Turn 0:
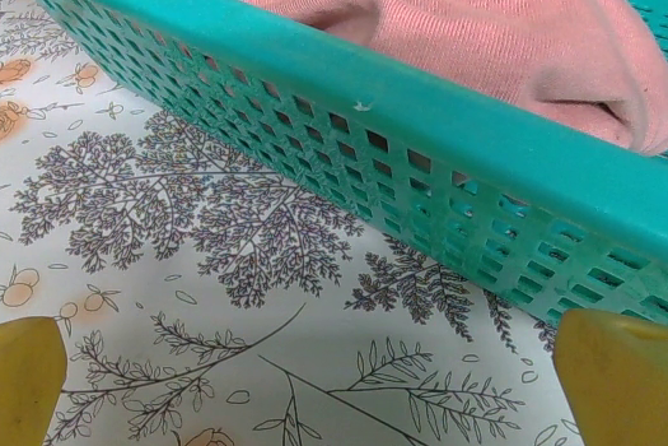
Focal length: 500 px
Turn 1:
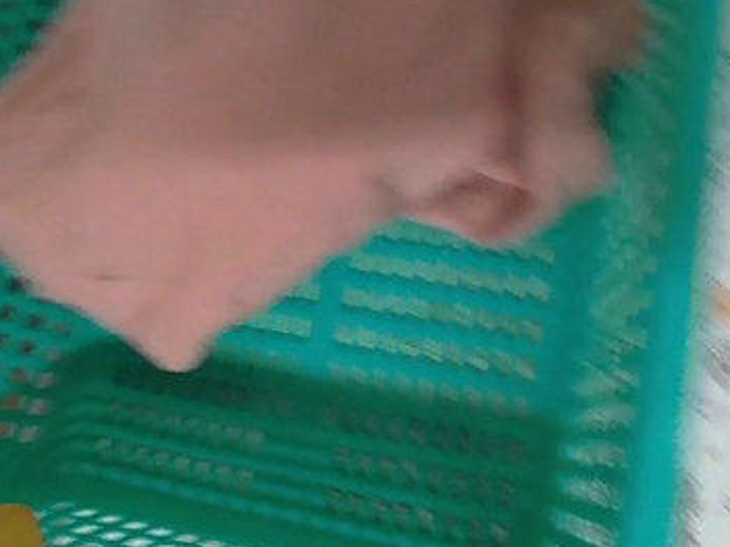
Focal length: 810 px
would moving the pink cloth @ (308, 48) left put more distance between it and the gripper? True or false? true
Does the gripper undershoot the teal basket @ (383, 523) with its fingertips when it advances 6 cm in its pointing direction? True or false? true
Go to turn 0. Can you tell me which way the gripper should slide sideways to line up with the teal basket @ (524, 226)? right
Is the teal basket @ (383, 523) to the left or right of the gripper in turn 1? left
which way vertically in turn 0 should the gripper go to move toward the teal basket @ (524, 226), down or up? up
